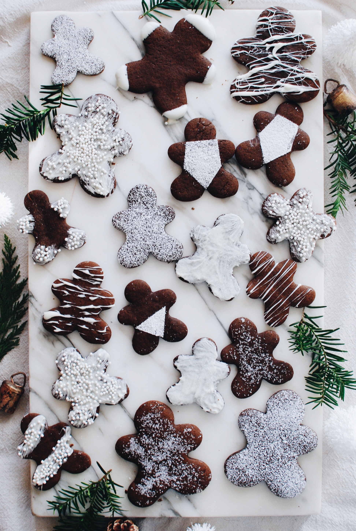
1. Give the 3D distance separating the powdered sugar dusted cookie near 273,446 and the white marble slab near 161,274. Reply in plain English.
The white marble slab near 161,274 lies at a distance from the powdered sugar dusted cookie near 273,446 of about 202 mm.
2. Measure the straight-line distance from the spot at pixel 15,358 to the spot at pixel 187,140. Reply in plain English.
Taking depth into account, the spot at pixel 15,358 and the spot at pixel 187,140 are 282 mm apart.
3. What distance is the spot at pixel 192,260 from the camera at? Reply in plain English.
Judging by eye, the spot at pixel 192,260 is 520 mm from the camera.
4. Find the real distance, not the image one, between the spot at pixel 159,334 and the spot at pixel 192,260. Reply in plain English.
The actual distance between the spot at pixel 159,334 and the spot at pixel 192,260 is close to 80 mm.
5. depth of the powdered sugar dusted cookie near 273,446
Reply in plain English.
The powdered sugar dusted cookie near 273,446 lies at roughly 522 mm from the camera.
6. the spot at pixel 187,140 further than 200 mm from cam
yep
